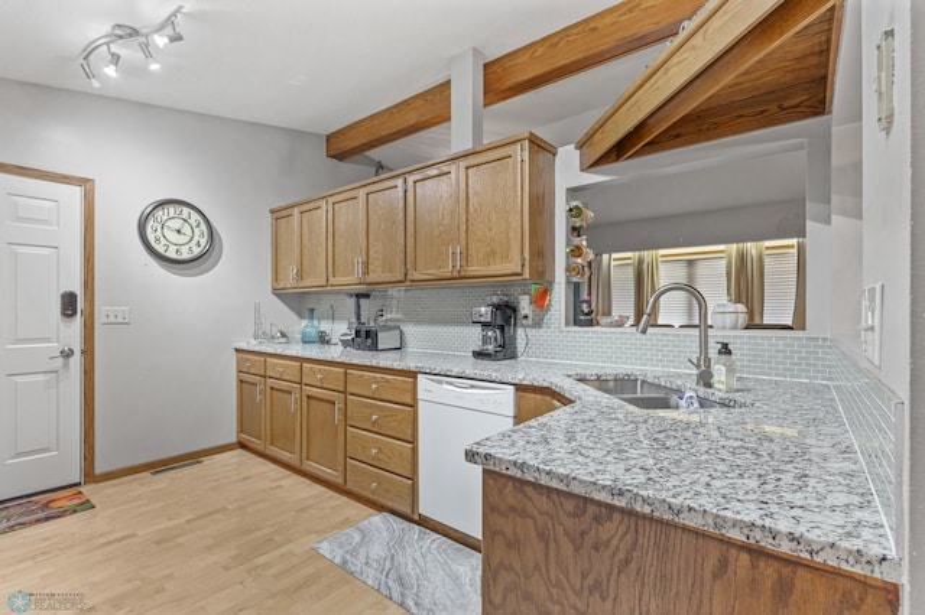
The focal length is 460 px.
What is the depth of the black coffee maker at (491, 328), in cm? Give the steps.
Endpoints: (494, 296), (494, 360)
Physical span ≈ 39.0 cm
Span in pixels = 360 − 296 = 64 px
Depth = focal length × physical span / span in pixels = 460 × 39.0 / 64 = 280.3 cm
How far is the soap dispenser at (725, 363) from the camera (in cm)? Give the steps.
Endpoints: (724, 341), (724, 391)
Physical span ≈ 18.6 cm
Span in pixels = 391 − 341 = 50 px
Depth = focal length × physical span / span in pixels = 460 × 18.6 / 50 = 171.1 cm
